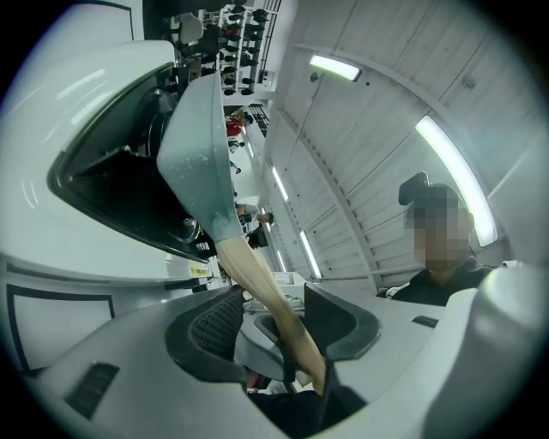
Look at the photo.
**Tell me the distance from the viewpoint to the spot at <353, 123>.**
About 1.58 m from the camera.

**Guess how far the spot at <312, 246> is from the lens.**
Looks like 3.63 m.

**Say which is more distant from the camera: the spot at <364, 118> or the spot at <346, 257>.**
The spot at <346, 257> is deeper.

**Depth estimate for the spot at <346, 261>, please.**
I'd say 2.50 m.

**Is it more than 6.3 m from the camera to the spot at <340, 277>?**
nope

**Report the depth value at the spot at <364, 125>.**
Roughly 1.43 m from the viewpoint.

